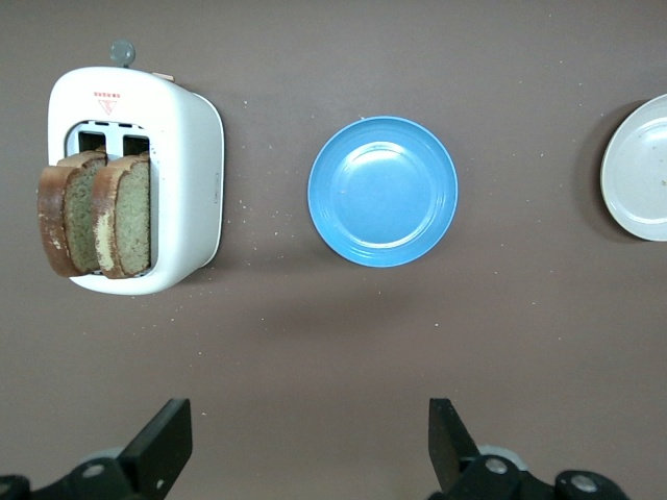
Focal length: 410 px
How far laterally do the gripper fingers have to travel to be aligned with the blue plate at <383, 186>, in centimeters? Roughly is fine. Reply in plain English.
The side-to-side move that centers the gripper on the blue plate at <383, 186> is 7 centimeters to the right.
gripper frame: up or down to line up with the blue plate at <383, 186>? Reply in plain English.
In the gripper frame, the vertical direction toward the blue plate at <383, 186> is up.
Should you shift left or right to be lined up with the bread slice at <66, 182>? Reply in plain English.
Horizontally, the bread slice at <66, 182> is offset from the gripper to the left.
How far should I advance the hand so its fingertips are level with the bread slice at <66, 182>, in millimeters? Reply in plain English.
Along where the gripper points, the separation between its tips and the bread slice at <66, 182> is 171 millimeters.
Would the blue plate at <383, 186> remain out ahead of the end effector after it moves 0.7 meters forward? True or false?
False
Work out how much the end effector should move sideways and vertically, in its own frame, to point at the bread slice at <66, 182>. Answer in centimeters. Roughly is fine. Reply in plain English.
Aligning the claw with the bread slice at <66, 182> in the gripper frame takes 21 centimeters to the left and 11 centimeters up.
